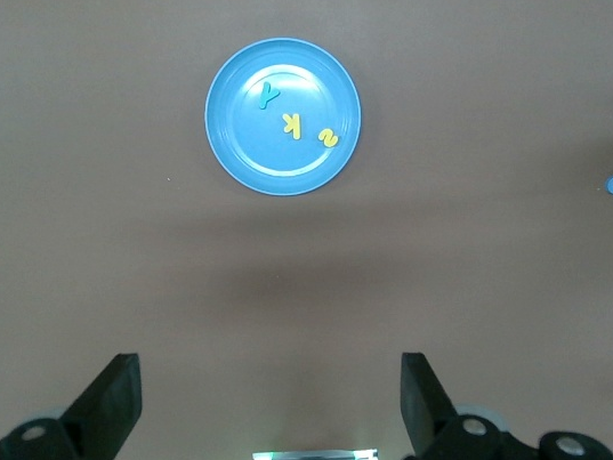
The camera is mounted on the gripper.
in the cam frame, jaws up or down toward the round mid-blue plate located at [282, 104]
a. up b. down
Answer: a
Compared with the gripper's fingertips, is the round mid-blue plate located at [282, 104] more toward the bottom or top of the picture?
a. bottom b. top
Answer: b
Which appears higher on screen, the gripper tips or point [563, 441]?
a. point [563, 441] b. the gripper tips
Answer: b
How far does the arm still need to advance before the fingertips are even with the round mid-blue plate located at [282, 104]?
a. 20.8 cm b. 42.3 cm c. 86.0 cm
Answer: b
